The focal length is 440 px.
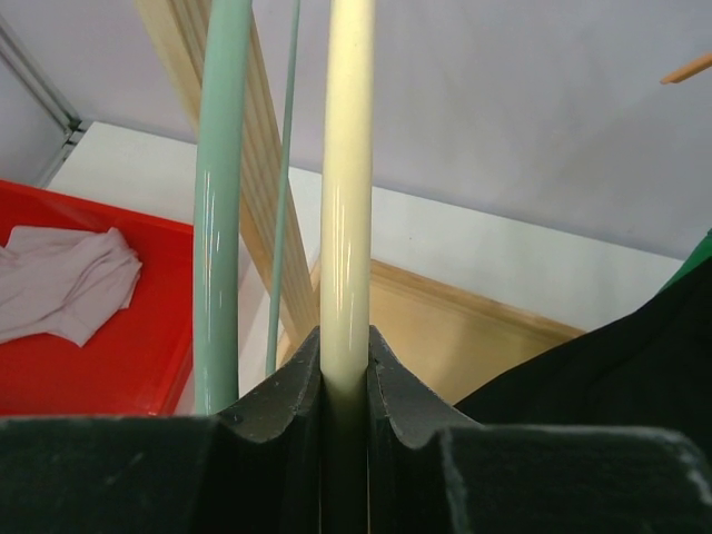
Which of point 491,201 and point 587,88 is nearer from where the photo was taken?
point 587,88

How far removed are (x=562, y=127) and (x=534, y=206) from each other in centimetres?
15.2

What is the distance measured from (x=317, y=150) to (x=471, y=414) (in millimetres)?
432

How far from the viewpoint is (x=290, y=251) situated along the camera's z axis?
349 millimetres

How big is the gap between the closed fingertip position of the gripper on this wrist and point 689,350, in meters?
0.252

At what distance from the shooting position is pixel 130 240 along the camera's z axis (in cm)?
61.2

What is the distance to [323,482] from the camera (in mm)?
102

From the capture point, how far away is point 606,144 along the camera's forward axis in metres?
0.512

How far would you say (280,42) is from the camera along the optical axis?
514mm

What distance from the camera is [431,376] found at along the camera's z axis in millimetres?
558

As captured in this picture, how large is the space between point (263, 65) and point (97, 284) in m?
0.497

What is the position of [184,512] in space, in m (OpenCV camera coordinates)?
(-0.012, 0.017, 0.029)

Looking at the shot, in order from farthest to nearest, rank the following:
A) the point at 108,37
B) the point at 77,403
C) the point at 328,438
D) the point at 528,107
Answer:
the point at 108,37 > the point at 77,403 > the point at 528,107 > the point at 328,438

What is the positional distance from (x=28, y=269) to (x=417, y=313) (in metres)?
0.536

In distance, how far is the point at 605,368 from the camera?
1.104 feet

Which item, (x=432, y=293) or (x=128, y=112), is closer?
(x=432, y=293)

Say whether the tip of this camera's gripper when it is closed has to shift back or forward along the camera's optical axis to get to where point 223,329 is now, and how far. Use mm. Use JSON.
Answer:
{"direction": "back", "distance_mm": 42}

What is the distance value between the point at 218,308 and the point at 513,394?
38.3cm

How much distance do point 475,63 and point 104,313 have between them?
1.829 ft

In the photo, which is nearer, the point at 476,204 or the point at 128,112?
the point at 476,204

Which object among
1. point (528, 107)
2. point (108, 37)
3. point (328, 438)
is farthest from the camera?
point (108, 37)

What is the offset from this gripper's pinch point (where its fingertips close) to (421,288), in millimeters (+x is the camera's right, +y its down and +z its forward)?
(89, 3, 423)

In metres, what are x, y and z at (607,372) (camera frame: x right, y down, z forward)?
(0.195, 0.078, 0.334)

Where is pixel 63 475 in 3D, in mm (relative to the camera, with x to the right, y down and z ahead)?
(-21, 15, 31)

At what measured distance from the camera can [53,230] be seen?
625 mm

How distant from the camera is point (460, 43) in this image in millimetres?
455

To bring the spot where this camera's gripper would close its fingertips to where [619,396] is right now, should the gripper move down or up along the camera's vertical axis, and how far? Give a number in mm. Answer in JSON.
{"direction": "down", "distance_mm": 73}
